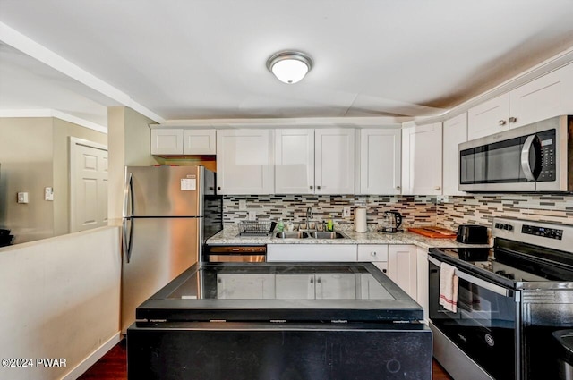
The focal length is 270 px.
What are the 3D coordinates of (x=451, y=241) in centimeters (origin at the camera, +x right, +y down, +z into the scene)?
(147, 46, 244)

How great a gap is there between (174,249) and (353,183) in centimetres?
193

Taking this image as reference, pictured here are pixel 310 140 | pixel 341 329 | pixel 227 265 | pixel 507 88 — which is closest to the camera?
pixel 341 329

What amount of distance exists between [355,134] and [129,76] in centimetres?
217

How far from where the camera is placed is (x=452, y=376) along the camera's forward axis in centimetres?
191

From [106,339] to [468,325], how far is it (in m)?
2.77

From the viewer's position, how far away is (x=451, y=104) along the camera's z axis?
270 centimetres

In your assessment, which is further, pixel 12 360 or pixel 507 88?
pixel 507 88

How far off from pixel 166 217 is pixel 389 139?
2403mm

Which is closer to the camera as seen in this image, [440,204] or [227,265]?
[227,265]

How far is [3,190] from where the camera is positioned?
3086mm

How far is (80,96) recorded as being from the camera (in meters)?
2.54

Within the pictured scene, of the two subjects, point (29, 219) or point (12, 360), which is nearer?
point (12, 360)

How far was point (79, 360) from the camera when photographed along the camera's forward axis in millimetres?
2029

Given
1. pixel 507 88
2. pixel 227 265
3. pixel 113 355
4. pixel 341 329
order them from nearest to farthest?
pixel 341 329 < pixel 227 265 < pixel 507 88 < pixel 113 355

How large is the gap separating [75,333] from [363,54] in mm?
2790

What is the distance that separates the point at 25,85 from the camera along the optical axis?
2.32 metres

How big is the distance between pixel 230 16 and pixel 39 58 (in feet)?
4.18

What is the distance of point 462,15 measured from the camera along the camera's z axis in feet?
4.44

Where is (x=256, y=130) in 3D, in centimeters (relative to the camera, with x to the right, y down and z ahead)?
(-33, -66, 304)

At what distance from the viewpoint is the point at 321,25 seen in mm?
1446

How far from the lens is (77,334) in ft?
6.60

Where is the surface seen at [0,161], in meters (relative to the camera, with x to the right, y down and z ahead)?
(-3.22, -0.32, 3.09)
